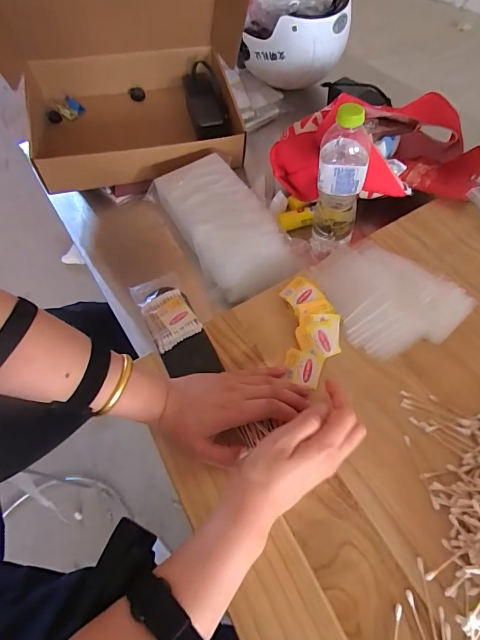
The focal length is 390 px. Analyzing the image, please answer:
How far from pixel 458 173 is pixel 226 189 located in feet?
1.264

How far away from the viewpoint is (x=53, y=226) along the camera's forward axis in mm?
1339

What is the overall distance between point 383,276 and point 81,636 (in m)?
0.444

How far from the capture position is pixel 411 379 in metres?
0.443

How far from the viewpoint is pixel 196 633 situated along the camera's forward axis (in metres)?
0.294

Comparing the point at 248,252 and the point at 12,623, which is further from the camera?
the point at 248,252

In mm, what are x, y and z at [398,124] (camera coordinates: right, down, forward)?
(278, -344, 646)

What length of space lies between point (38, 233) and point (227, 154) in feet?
3.101

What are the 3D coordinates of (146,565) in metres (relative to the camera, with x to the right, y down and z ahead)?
(-0.073, 0.192, 0.327)

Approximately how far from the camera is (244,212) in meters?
0.587

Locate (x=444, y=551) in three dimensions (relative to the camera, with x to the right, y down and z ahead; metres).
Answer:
(0.185, 0.206, 0.359)

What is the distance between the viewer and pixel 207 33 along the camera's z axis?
702 millimetres

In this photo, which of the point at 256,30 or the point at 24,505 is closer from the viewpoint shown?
the point at 256,30

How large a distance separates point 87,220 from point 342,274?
48.9 centimetres

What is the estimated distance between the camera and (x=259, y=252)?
560 mm

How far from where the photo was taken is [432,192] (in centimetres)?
59.8

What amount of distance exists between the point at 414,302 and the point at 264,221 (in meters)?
0.244

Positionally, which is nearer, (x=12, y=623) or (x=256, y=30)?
(x=12, y=623)

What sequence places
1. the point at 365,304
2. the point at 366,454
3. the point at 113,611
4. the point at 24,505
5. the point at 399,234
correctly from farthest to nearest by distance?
the point at 24,505
the point at 399,234
the point at 365,304
the point at 366,454
the point at 113,611

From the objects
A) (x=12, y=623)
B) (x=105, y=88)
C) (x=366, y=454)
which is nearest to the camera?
(x=12, y=623)

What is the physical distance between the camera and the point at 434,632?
1.114ft

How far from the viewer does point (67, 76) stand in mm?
732

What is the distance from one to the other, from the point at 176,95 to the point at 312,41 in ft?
0.962
